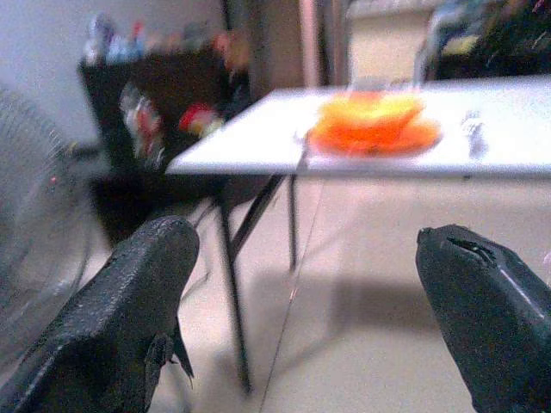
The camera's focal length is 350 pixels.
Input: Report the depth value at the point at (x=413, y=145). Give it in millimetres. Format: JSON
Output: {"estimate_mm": 548}
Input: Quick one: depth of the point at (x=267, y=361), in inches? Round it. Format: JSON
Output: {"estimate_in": 38}
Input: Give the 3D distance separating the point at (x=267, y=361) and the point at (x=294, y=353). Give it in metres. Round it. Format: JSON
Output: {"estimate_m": 0.08}
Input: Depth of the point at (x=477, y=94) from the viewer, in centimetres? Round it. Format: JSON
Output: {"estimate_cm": 90}
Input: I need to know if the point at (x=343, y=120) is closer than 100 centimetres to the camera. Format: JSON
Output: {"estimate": true}
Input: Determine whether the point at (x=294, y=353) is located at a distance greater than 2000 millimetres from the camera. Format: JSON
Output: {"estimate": false}
